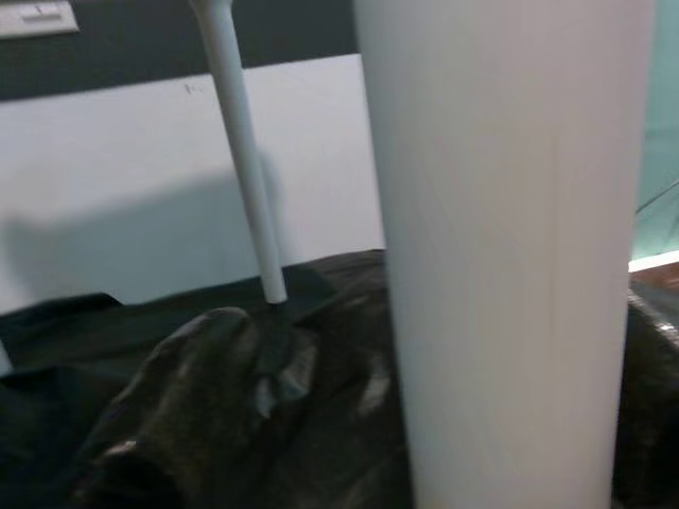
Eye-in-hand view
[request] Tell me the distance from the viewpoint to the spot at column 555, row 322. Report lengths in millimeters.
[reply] 61
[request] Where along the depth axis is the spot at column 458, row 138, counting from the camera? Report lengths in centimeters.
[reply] 5.3
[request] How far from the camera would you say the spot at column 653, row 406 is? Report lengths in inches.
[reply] 2.6
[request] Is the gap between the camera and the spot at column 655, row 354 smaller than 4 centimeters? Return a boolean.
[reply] false
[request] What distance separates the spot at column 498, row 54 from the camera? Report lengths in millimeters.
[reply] 47
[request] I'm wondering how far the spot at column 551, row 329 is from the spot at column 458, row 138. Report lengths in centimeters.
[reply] 3.1
